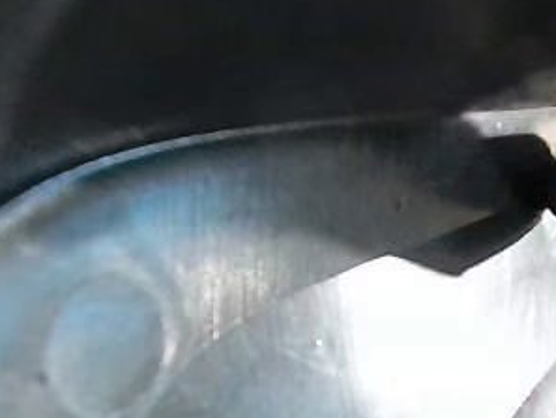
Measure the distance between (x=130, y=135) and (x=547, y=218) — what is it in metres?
0.08

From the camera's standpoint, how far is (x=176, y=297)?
7.5 centimetres

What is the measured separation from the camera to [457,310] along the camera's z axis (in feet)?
0.30

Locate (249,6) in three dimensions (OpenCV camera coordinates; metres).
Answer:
(-0.003, -0.024, 0.070)

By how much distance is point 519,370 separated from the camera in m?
0.10

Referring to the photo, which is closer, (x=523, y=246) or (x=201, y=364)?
(x=201, y=364)

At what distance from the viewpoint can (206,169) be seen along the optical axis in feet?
0.26

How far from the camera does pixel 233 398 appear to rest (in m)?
0.08

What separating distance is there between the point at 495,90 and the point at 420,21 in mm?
23

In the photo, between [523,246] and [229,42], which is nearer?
[229,42]

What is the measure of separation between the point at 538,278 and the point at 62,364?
0.08 metres

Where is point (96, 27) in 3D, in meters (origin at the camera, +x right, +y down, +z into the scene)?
(-0.019, -0.019, 0.065)

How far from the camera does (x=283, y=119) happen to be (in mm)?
82

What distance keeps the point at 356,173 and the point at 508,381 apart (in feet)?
0.16

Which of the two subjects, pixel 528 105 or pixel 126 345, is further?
pixel 528 105

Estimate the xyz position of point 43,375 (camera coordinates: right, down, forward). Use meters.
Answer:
(-0.025, 0.018, 0.065)

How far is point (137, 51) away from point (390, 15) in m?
0.03

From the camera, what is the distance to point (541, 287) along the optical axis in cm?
10.1

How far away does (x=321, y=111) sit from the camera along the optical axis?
0.275 ft

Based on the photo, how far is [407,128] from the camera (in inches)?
3.57
